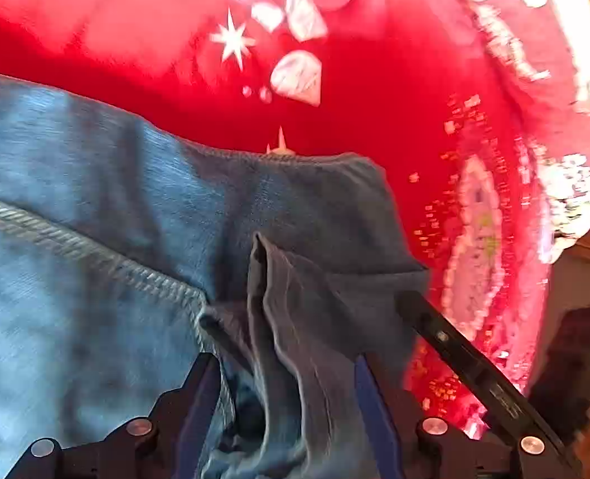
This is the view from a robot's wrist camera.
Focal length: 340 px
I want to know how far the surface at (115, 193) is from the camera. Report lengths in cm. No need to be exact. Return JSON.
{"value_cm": 11}

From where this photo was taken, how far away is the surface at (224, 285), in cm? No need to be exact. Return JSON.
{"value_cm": 14}

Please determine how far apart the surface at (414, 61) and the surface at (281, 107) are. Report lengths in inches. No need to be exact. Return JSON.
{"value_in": 7}

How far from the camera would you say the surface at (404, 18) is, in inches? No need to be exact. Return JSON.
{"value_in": 11}

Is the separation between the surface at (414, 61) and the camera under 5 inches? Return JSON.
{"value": false}

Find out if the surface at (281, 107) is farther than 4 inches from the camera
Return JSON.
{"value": true}

